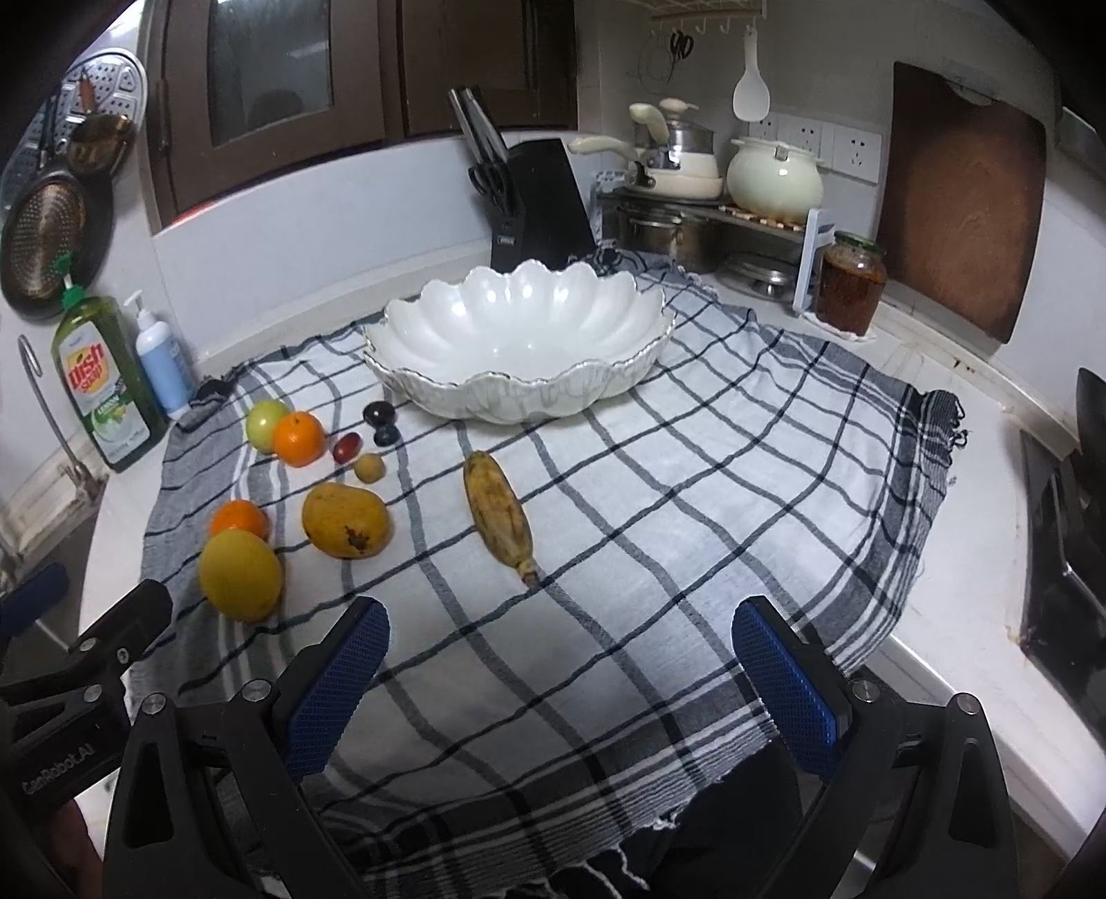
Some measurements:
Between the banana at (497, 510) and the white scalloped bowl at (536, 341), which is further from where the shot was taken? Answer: The white scalloped bowl, it's more distant.
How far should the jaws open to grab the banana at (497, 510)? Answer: Just about 2.9 cm.
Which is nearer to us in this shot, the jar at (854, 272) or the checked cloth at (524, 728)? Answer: The checked cloth.
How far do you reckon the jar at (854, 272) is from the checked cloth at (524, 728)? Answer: 63.5 cm or so.
